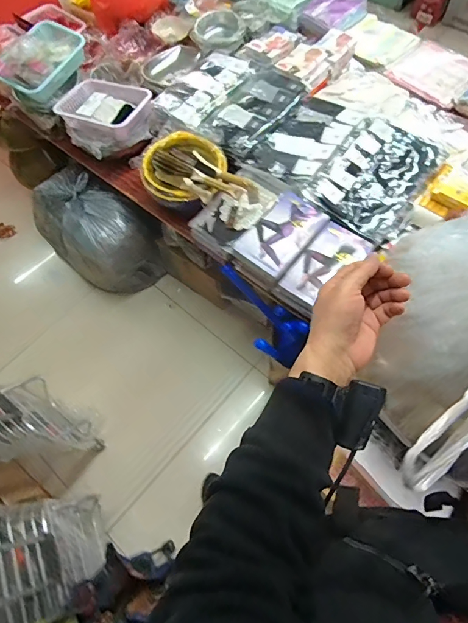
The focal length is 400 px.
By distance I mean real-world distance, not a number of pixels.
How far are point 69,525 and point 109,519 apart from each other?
0.219 metres

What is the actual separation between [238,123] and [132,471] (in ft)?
4.371

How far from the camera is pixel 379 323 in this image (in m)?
0.493

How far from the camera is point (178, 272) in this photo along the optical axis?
1.750 meters

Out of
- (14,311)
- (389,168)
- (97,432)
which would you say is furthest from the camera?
(14,311)

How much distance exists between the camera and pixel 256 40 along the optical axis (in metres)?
1.659

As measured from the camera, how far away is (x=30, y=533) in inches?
39.14

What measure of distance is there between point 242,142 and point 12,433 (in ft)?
3.759

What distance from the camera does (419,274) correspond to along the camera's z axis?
48.8 cm

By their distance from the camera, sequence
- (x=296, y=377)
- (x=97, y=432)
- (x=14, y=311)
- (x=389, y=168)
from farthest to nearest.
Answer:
(x=14, y=311), (x=97, y=432), (x=389, y=168), (x=296, y=377)

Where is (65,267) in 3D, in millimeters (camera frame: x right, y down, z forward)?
(-791, -205, 1866)

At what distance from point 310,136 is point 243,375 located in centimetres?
93.1

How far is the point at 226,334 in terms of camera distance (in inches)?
66.98

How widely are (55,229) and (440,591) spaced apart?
184.5 centimetres

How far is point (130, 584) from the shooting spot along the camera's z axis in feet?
3.467

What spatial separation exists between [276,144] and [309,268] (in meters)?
0.521

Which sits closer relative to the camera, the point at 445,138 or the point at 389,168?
the point at 389,168

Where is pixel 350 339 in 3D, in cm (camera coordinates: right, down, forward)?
(12.7, 3.1, 43.3)

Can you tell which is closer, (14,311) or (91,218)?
(91,218)

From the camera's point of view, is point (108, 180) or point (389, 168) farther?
point (108, 180)

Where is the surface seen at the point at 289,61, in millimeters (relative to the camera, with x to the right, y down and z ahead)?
(220, -988, 1566)

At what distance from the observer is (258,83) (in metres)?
1.507

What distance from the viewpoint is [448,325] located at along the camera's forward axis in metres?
0.458
